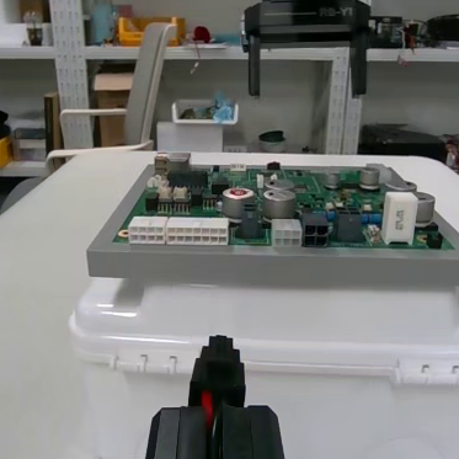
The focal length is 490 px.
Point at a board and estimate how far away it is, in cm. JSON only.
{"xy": [288, 223], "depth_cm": 24.9}
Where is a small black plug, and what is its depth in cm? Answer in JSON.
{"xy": [215, 380], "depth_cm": 12.0}
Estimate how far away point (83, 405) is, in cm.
33.6
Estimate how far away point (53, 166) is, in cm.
116.1
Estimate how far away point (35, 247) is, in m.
0.575
